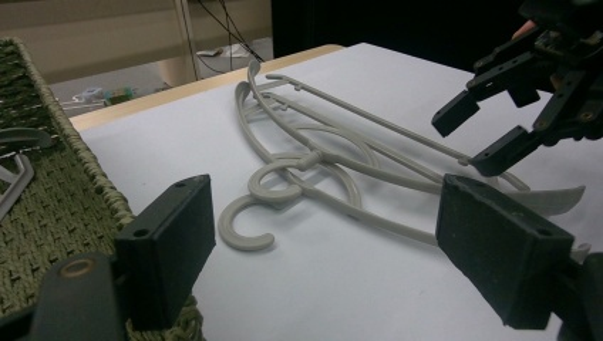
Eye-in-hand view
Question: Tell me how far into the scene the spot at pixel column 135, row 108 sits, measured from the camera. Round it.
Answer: Approximately 46 centimetres

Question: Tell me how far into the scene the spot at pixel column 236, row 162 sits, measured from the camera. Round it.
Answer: Approximately 34 centimetres

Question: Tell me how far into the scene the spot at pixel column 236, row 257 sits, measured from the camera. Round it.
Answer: Approximately 24 centimetres

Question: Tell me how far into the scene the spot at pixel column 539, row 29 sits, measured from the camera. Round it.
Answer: Approximately 25 centimetres

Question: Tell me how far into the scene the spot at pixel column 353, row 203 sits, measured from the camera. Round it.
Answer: Approximately 29 centimetres

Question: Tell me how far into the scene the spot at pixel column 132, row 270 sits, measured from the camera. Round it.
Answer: Approximately 7 centimetres

